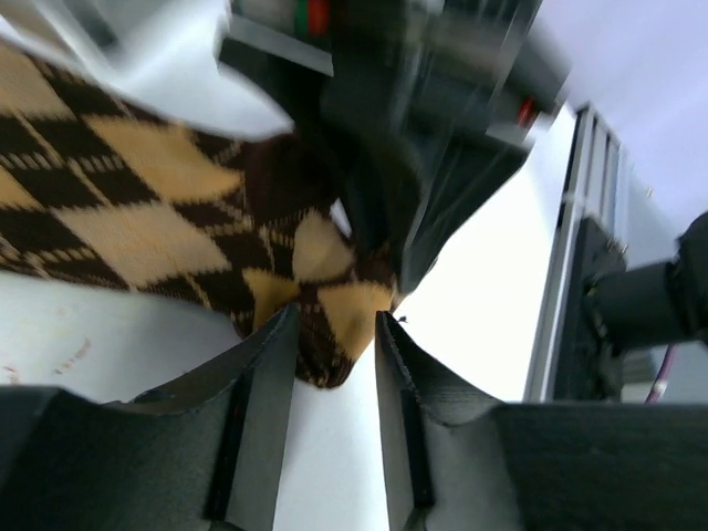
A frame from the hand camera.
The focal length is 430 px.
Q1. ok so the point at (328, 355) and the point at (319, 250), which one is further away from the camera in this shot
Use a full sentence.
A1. Looking at the point at (328, 355) and the point at (319, 250), the one further back is the point at (319, 250).

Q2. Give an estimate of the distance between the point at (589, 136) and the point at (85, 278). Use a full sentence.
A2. distance from the point at (589, 136) to the point at (85, 278) is roughly 52.2cm

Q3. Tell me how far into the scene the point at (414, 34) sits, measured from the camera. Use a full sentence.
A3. The image puts the point at (414, 34) at a depth of 8.9cm.

